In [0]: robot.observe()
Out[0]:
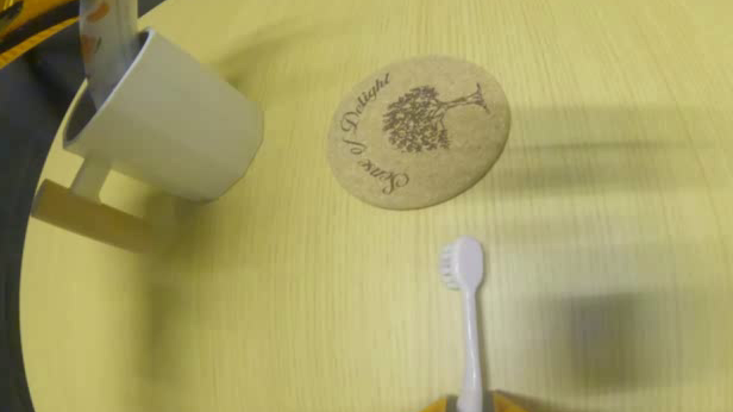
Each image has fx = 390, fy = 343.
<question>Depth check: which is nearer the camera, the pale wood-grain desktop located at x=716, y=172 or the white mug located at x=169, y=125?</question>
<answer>The pale wood-grain desktop.</answer>
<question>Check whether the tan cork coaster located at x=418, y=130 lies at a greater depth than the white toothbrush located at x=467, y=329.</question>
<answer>Yes.</answer>
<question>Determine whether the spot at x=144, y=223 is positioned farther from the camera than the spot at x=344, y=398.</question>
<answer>Yes.</answer>
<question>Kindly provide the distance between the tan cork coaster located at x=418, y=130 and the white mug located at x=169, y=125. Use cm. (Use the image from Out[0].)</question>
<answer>13.2 centimeters.</answer>
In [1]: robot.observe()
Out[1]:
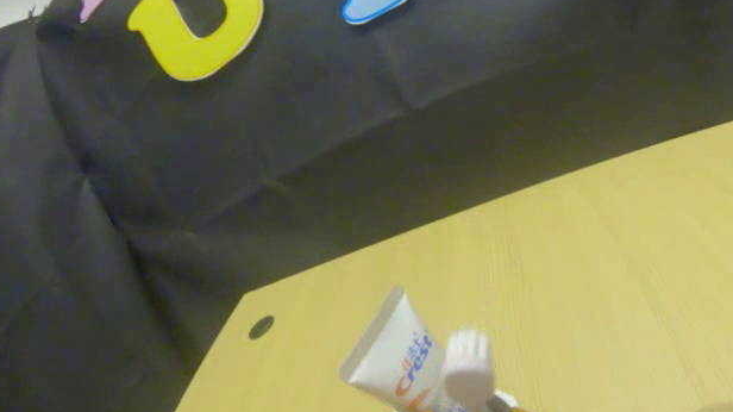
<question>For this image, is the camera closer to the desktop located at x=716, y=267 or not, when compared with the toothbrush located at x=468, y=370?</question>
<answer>No.</answer>
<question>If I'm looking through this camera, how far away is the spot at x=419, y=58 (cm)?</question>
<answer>53.6 centimeters.</answer>
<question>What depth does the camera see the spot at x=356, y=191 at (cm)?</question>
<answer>68.1 centimeters.</answer>
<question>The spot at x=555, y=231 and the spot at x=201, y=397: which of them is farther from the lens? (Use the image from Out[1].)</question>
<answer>The spot at x=201, y=397.</answer>
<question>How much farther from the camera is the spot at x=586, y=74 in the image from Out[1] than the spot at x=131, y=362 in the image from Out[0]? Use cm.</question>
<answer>22.5 centimeters.</answer>
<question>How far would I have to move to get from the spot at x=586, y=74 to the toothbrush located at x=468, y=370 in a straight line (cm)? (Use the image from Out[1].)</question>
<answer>52.5 centimeters.</answer>
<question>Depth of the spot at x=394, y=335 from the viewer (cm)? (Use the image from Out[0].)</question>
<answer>16.7 centimeters.</answer>
